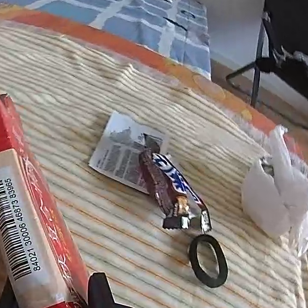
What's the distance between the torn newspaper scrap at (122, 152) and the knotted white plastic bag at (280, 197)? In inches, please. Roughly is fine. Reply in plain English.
The distance from the torn newspaper scrap at (122, 152) to the knotted white plastic bag at (280, 197) is 6 inches.
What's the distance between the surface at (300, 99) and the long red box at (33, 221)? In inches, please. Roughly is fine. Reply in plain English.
The distance from the surface at (300, 99) to the long red box at (33, 221) is 75 inches.
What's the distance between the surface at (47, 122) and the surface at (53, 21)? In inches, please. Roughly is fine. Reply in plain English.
The distance from the surface at (47, 122) to the surface at (53, 21) is 12 inches.
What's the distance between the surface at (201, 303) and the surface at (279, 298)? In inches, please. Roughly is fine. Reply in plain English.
The distance from the surface at (201, 303) to the surface at (279, 298) is 3 inches.
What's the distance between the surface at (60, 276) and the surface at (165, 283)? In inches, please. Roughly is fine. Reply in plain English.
The distance from the surface at (60, 276) to the surface at (165, 283) is 4 inches.
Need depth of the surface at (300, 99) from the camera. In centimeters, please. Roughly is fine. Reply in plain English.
In camera coordinates, the surface at (300, 99) has a depth of 170 centimeters.
